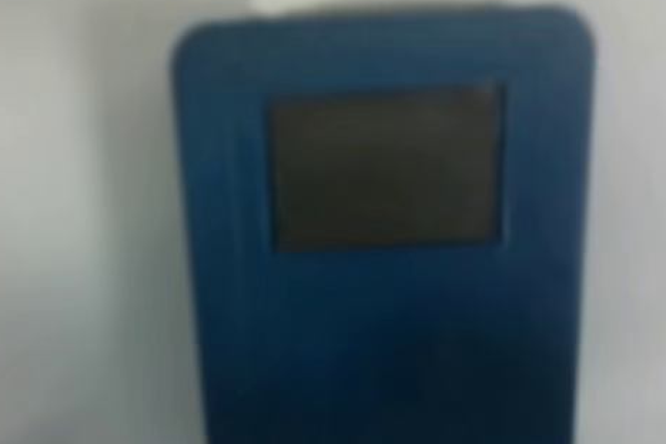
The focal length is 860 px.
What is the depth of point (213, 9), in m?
0.135
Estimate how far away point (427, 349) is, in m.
0.123
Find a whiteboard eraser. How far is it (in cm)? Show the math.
Location: (385, 350)
Edges: (197, 334), (579, 334)
Apparent span = 579 - 197 = 382 px
Physical span ~ 5.4 cm
Depth = focal length * physical span / apparent span = 860 * 5.4 / 382 = 12.2 cm
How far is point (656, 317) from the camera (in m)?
0.143
